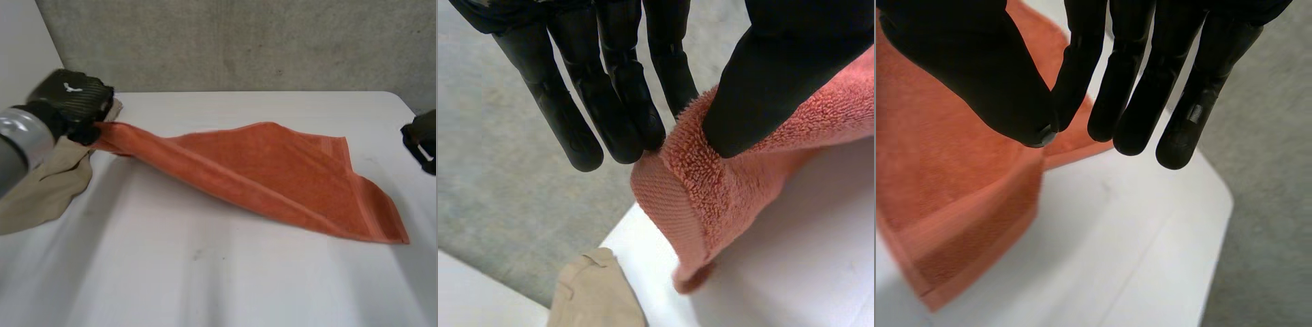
- How far away from the viewer does the spot at pixel [461, 173] sit? I need it in centimetres.
- 55.9 cm
- From where this photo was taken, how far away is the spot at pixel [511, 169]? I need it in centimetres.
- 59.7 cm
- What distance separates the spot at pixel [468, 221] from the camera? I need it in centimetres.
- 57.6 cm
- Does the gap between the lens and the spot at pixel [441, 226] exceed 42 cm?
- Yep
